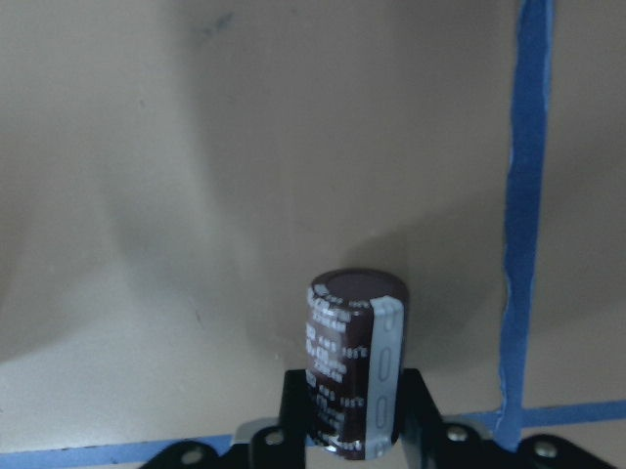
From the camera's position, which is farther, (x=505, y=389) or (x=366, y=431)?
(x=505, y=389)

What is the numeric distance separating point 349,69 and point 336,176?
0.031m

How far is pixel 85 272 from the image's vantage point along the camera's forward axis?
14.9 cm

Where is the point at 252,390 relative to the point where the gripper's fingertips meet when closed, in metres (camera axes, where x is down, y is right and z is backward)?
(0.000, -0.036, -0.007)

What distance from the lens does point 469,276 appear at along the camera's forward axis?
0.151 meters

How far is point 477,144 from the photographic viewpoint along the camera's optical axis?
5.31 inches

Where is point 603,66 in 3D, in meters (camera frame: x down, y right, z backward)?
(-0.047, 0.081, -0.128)

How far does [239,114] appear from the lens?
131 millimetres

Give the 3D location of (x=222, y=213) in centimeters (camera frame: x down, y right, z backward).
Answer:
(-0.6, -3.0, -14.2)

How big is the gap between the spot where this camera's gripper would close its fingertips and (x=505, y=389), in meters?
0.059

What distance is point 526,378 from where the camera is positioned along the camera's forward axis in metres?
0.167

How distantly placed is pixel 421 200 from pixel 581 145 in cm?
5.0

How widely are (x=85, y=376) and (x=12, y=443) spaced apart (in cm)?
4.7

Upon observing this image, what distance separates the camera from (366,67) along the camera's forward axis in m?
0.127

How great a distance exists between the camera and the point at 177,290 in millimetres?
152

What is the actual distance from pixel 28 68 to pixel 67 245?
5.4 cm

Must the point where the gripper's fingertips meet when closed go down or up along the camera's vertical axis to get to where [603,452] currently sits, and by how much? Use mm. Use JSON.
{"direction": "down", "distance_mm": 30}

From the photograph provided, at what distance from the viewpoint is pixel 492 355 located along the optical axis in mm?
163

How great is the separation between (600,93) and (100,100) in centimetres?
14.4

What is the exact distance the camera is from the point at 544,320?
0.519ft

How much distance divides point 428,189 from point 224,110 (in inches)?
2.58

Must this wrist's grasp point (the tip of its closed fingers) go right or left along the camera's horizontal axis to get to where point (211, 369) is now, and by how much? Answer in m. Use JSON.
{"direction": "left", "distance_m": 0.050}

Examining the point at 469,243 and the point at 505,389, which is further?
the point at 505,389

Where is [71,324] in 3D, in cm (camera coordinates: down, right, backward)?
(3.2, -8.5, -15.6)
